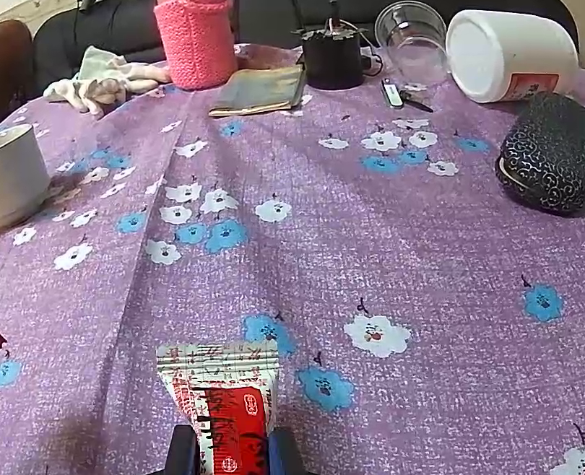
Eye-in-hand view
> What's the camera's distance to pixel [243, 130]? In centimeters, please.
36.2 cm
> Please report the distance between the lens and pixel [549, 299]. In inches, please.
7.3 in
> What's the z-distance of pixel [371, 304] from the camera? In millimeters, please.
197 mm
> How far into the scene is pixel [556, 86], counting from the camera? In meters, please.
0.340 m
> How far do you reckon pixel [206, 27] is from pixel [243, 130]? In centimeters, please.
17.0 cm
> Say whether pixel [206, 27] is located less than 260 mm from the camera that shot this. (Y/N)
N
